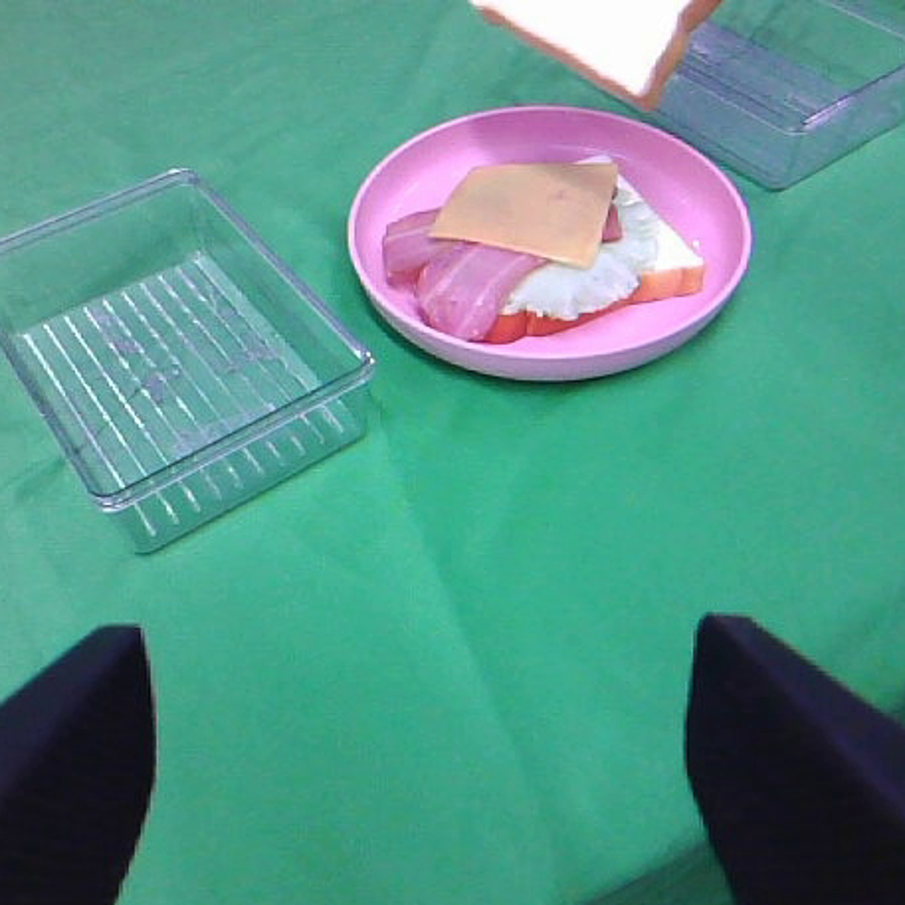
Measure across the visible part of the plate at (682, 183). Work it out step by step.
Real size ≈ 20.8 cm
Opposite edges: (349, 242), (751, 242)
Size in pixels = 751 - 349 = 402 px
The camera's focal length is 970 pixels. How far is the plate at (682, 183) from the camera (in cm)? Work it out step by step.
Depth = focal length * real size / size in pixels = 970 * 20.8 / 402 = 50.2 cm
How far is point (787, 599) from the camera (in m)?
0.402
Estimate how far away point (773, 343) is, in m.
0.495
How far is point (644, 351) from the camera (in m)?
0.465
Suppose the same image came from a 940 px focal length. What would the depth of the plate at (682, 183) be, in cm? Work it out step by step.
Depth = focal length * real size / size in pixels = 940 * 20.8 / 402 = 48.6 cm
